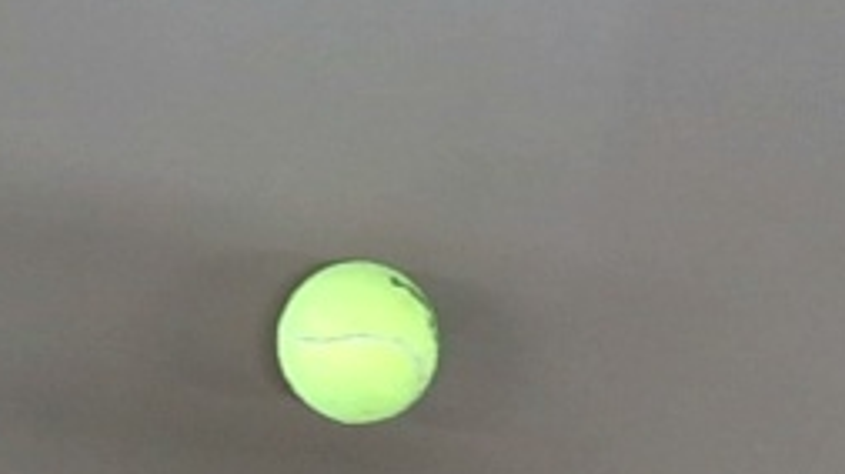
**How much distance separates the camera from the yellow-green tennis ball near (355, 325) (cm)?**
Around 51.9 centimeters.

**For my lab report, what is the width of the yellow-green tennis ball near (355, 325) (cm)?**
Maybe 6.4 centimeters.

